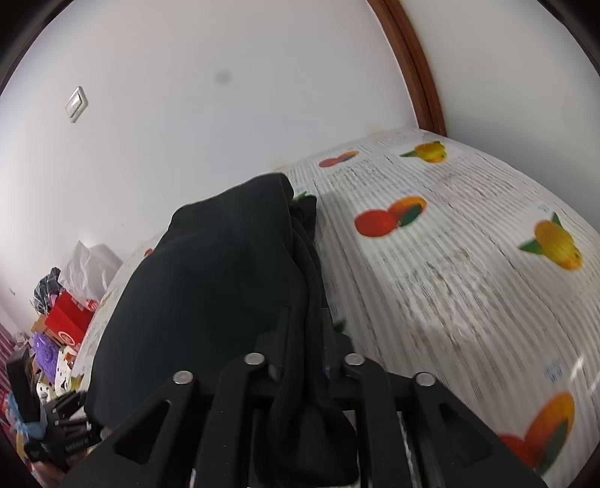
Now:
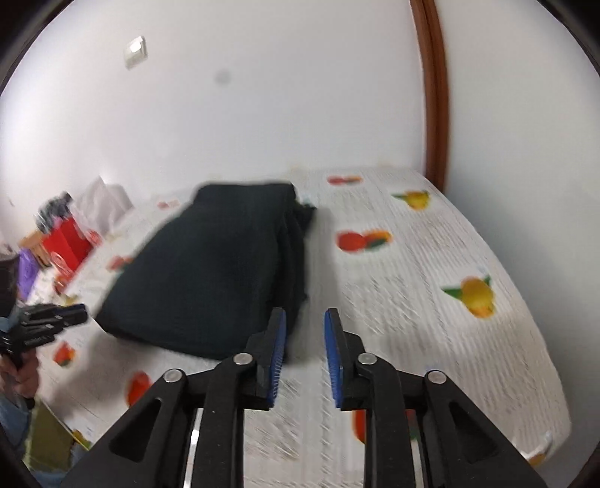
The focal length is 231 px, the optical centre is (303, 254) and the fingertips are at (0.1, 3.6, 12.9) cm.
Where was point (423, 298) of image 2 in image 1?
[503, 268]
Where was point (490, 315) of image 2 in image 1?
[580, 262]
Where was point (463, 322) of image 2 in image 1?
[560, 283]
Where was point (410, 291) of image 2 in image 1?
[483, 265]
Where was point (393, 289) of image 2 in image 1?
[461, 269]
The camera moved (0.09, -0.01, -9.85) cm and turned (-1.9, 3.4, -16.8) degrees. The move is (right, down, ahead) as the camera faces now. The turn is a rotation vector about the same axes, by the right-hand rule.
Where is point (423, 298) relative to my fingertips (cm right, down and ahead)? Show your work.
Match in image 1: (503, 268)
Lens distortion: too large to triangulate
Depth ≈ 23.6 cm
Right of the camera ≈ 13.7 cm
Down from the camera ≈ 5.0 cm
Offset = (right, down, depth) - fingertips = (13.7, 5.0, 23.6) - (0.1, 3.6, 12.9) = (13.6, 1.4, 10.7) cm
Between the fingers? no
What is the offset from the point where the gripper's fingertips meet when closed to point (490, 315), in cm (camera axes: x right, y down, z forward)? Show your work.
Match in image 1: (580, 262)
Lens distortion: too large to triangulate
Depth ≈ 19.7 cm
Right of the camera ≈ 21.7 cm
Down from the camera ≈ 7.0 cm
Offset = (right, down, depth) - fingertips = (21.7, 7.0, 19.7) - (0.1, 3.6, 12.9) = (21.6, 3.4, 6.8) cm
Between the fingers? no
